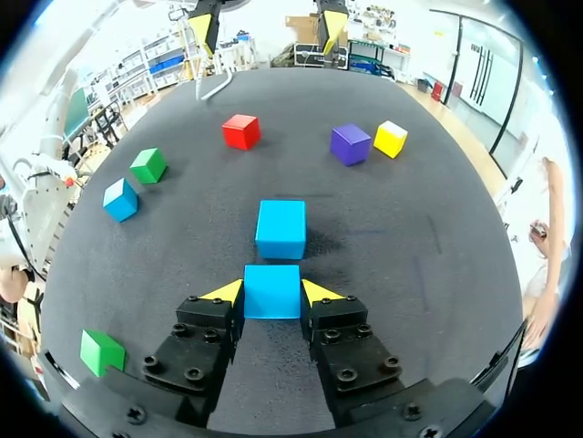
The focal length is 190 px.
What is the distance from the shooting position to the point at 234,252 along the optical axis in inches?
5.52

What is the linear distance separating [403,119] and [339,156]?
0.640 feet

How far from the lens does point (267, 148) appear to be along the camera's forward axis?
8.29 inches

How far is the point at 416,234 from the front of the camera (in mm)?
138

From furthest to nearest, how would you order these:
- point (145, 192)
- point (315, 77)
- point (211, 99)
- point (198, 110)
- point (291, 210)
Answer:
point (315, 77) > point (211, 99) > point (198, 110) > point (145, 192) > point (291, 210)

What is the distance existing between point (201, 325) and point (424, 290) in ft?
0.499

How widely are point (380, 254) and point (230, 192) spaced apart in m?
0.140

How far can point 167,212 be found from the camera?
16.5 centimetres

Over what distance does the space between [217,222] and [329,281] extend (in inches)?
3.96

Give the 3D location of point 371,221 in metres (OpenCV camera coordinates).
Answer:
(0.078, 0.008, 0.149)

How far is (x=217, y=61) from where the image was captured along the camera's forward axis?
199.9 cm

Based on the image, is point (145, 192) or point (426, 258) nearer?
point (426, 258)

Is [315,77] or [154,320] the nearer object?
[154,320]

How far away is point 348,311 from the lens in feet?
0.207

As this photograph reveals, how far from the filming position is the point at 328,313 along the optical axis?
2.51 inches

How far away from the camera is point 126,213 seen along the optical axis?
159 millimetres

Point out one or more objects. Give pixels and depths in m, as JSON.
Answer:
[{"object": "blue cube", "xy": [272, 282], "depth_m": 0.098}]

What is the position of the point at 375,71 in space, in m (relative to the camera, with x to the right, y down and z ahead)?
(2.003, -2.895, 2.802)
